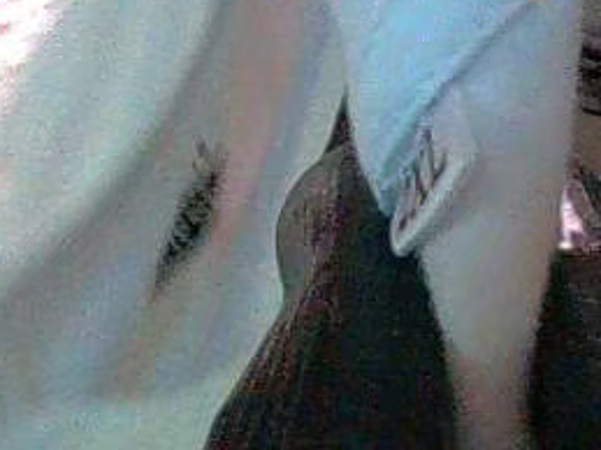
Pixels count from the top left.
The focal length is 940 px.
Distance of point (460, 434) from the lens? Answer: about 63 millimeters
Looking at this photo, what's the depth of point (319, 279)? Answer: about 63 millimeters
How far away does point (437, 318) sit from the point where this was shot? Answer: about 63 millimeters
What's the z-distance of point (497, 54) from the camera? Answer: about 59 millimeters
